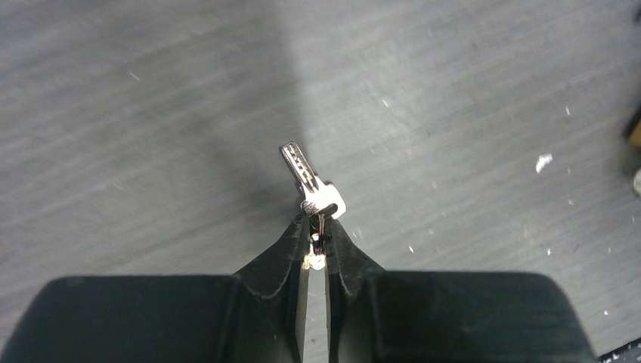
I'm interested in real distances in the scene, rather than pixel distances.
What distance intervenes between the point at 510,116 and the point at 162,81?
0.152m

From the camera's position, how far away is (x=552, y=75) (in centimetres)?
15.1

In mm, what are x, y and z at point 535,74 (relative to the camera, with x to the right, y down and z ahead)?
(99, -50, 149)

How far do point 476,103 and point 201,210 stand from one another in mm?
131

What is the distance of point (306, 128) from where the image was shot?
0.134 metres

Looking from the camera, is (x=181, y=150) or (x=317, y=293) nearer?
(x=181, y=150)

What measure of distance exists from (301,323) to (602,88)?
182mm

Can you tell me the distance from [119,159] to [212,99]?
0.042 m

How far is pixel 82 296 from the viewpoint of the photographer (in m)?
0.033

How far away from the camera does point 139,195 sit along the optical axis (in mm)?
129

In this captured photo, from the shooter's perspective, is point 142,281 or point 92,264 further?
point 92,264

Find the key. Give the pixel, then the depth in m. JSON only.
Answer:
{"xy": [311, 181], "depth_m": 0.143}

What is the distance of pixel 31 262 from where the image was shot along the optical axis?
12.9 cm

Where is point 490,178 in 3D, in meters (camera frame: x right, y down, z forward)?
(0.087, -0.002, 0.166)

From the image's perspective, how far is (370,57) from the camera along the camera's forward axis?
0.129 metres

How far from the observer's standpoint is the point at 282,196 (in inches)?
5.63

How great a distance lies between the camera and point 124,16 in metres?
0.106

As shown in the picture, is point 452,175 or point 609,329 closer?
point 452,175
